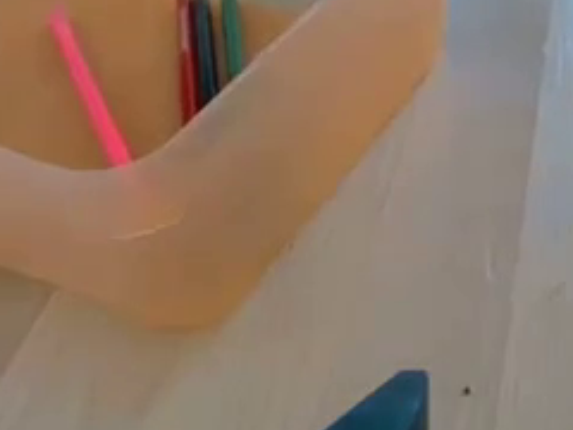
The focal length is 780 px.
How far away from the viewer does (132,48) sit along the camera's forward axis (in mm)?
361

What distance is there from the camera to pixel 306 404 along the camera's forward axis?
0.208 m

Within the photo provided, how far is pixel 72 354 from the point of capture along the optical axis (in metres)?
0.239

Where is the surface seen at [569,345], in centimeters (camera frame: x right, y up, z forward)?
(7.8, -3.6, 20.2)

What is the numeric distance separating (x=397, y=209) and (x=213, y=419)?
9.1 cm

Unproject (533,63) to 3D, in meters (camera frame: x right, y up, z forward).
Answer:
(0.099, 0.061, 0.302)

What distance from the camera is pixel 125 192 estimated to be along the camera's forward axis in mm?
191

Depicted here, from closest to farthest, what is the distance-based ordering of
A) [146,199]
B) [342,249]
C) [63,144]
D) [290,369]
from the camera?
[146,199] < [290,369] < [342,249] < [63,144]

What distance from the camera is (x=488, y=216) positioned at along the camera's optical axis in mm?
245

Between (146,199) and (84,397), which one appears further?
(84,397)

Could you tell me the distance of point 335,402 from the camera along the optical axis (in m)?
0.206

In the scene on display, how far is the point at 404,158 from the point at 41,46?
0.604 ft

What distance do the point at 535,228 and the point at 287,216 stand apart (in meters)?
0.078

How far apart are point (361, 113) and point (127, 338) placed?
4.11 inches

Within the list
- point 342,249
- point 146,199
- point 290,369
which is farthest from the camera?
point 342,249

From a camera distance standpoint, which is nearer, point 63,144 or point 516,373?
point 516,373

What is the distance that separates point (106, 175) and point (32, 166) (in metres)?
0.020

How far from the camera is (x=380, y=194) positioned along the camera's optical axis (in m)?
0.263

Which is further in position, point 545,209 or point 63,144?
point 63,144

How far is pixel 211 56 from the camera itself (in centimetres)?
33.7

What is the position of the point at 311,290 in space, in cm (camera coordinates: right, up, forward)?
(0.8, -2.3, 23.7)

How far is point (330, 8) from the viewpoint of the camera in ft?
0.739

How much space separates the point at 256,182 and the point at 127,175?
4.5 centimetres
